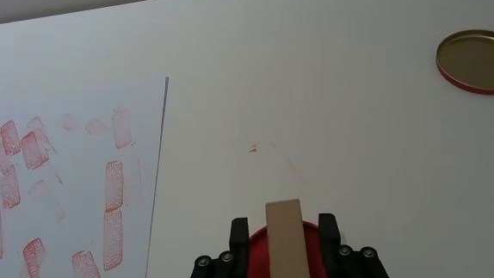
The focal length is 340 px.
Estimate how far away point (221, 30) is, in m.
0.318
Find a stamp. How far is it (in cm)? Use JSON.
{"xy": [288, 257], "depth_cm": 15.3}
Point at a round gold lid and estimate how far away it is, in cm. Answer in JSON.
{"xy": [484, 61], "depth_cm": 25.9}
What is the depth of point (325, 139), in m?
0.245
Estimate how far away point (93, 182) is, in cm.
24.9
